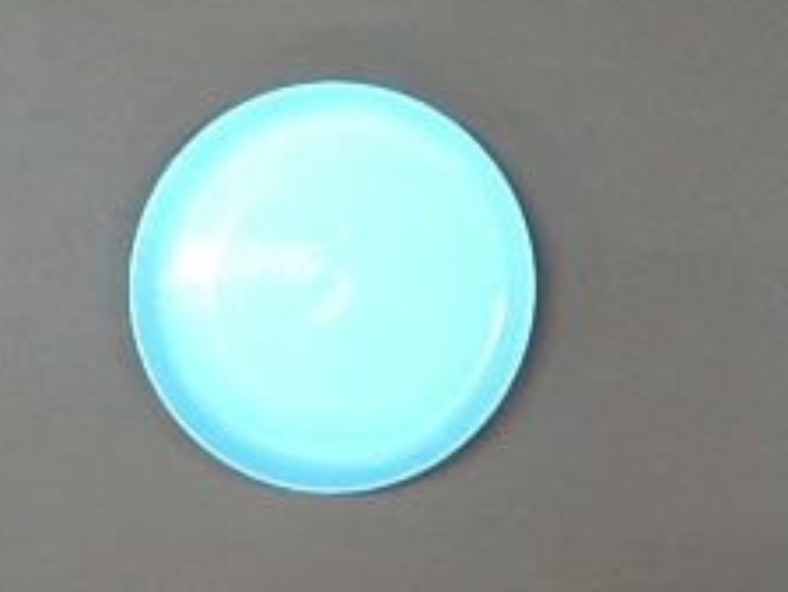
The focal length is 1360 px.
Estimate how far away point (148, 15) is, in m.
0.63
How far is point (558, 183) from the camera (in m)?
0.62
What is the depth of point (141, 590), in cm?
65.2
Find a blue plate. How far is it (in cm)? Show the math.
Pixel: (334, 285)
Opposite edges: (332, 82), (332, 492)
Size in pixels = 492 − 82 = 410 px
True size ≈ 18.6 cm
Depth = focal length × true size / size in pixels = 1360 × 18.6 / 410 = 61.7 cm
